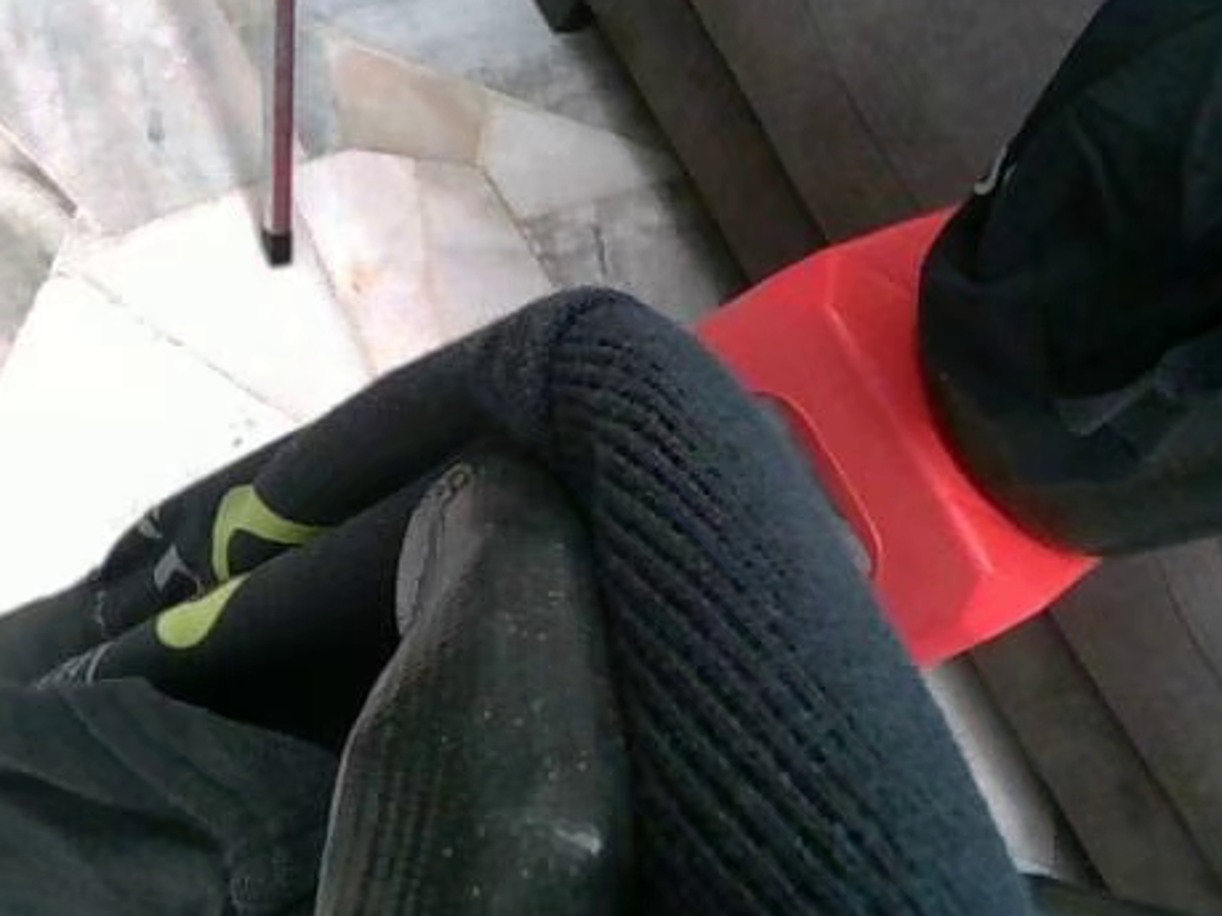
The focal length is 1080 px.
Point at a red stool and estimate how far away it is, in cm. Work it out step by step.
Pixel: (815, 339)
Opposite edges: (817, 254), (995, 632)
Span in pixels = sqrt((995 - 817)^2 + (632 - 254)^2) = 418 px
Real span: about 27.6 cm
Distance = focal length * real span / span in pixels = 1080 * 27.6 / 418 = 71.3 cm
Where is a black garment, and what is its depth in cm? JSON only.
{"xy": [1140, 296], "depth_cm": 49.9}
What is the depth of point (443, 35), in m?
1.22
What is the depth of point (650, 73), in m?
1.20
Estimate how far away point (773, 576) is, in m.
0.07
